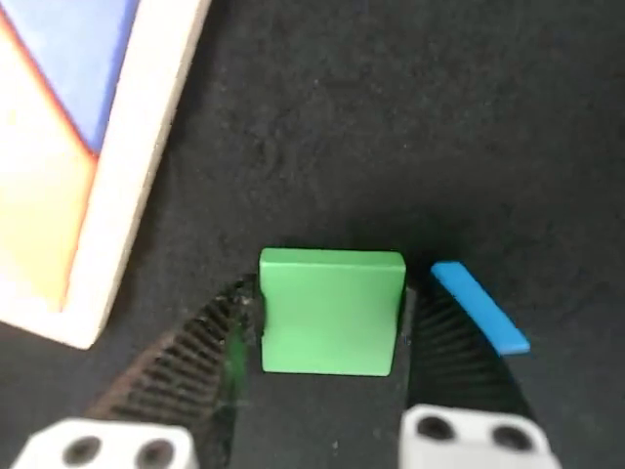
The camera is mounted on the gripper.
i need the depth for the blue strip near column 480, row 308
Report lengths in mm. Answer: 108 millimetres.
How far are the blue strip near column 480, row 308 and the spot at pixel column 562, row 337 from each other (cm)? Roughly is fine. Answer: 5 centimetres.
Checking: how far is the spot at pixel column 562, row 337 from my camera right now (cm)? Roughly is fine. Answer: 13 centimetres.
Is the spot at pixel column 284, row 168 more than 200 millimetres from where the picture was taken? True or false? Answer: False.
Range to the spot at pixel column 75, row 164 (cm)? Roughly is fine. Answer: 11 centimetres.
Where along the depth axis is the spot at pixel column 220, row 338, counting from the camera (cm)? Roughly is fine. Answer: 10 centimetres.
